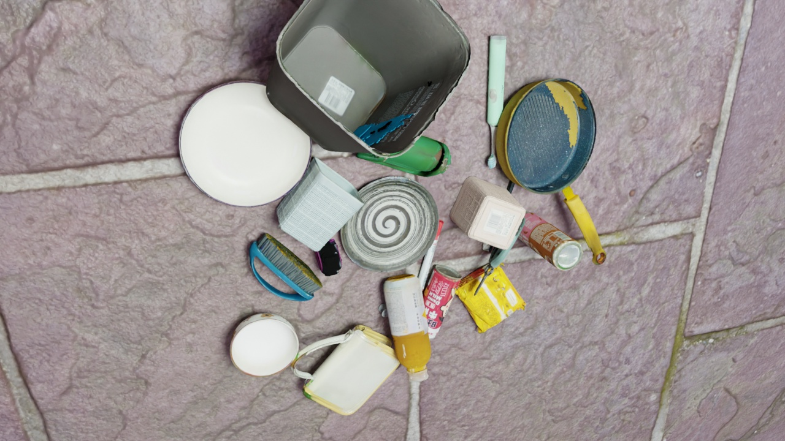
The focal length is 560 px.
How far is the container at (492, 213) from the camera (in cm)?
96.8
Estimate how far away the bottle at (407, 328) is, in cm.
100.9
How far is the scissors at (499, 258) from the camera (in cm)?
100.1
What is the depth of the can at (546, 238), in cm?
101.2
